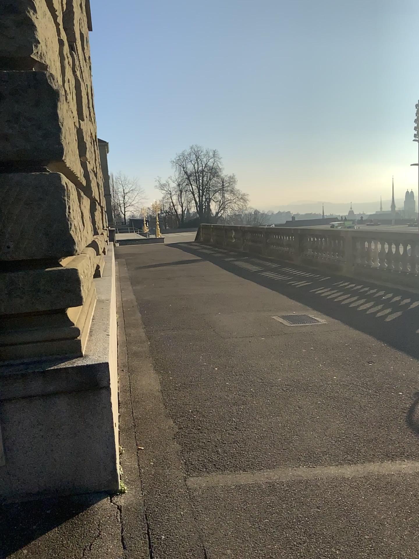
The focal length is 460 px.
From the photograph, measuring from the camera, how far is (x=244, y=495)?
2.49 m

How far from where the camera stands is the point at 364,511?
234 centimetres

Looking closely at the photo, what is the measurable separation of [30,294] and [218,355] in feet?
8.32

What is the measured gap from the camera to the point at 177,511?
7.65 feet

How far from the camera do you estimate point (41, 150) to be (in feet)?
7.79

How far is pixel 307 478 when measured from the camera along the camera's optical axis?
263 cm

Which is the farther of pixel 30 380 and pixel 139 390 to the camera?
pixel 139 390

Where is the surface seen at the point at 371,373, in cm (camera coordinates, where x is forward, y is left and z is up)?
(416, -146, -90)

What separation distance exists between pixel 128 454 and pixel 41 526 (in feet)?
2.89

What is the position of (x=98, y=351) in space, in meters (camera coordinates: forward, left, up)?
(2.66, 0.63, -0.45)

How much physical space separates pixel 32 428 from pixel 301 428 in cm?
179

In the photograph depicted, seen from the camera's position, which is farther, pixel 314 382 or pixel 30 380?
pixel 314 382

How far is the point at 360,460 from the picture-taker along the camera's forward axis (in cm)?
282

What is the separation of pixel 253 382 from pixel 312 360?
768mm

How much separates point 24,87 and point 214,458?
2.35 metres

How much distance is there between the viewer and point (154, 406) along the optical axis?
366cm

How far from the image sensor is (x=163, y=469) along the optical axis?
2758 mm

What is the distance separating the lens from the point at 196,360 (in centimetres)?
453

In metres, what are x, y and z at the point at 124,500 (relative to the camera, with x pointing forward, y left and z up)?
(2.47, 0.45, -1.21)

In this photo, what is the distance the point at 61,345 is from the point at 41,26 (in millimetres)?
1658
